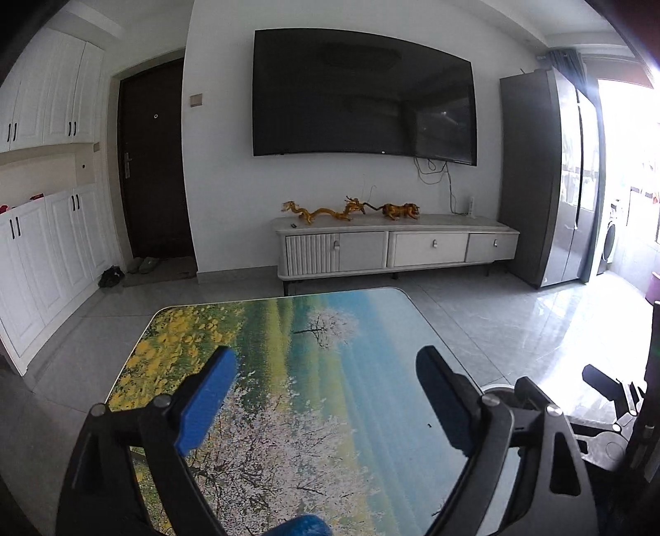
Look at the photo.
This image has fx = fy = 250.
Prompt: Is the point at <166, 106> less than 80 cm out from the lens?
Response: No.

Prompt: Is the point at <121, 198> less than 400 cm out from the lens?
Response: Yes.

Prompt: Is the point at <446, 280> less than 100 cm out from the lens?
Response: No.

Prompt: Is the point at <283, 295> less than 290 cm out from the lens?
Response: Yes.

